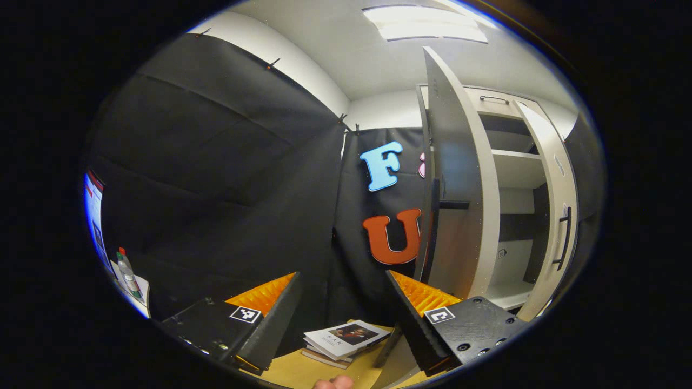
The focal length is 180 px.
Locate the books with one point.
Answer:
(346, 341)

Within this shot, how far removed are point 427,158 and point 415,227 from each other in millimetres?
609

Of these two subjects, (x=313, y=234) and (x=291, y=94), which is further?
(x=313, y=234)

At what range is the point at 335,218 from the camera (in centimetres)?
105.1

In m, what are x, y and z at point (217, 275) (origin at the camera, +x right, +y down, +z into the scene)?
(-0.472, 0.328, 0.446)

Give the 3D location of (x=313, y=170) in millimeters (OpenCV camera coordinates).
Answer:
(-167, -159, 884)

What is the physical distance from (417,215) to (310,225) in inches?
22.30

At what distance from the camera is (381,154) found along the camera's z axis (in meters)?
1.047

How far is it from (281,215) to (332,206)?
0.390 m

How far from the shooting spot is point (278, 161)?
0.688 metres

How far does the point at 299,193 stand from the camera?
2.615ft

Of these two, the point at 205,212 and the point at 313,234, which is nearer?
the point at 205,212

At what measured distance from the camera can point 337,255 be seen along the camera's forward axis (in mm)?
1014

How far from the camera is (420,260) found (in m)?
0.308

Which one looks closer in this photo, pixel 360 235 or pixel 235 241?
pixel 235 241

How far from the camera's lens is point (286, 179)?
0.733 metres

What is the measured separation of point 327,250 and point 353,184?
19.26 inches

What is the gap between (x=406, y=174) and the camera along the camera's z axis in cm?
95.7
